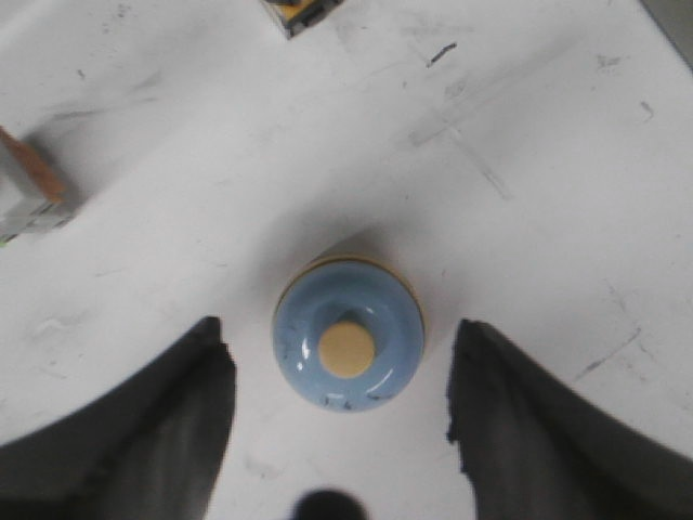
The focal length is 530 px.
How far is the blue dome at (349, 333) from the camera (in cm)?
17.9
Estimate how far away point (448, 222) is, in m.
0.211
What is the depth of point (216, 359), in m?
0.108
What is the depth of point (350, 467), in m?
0.214
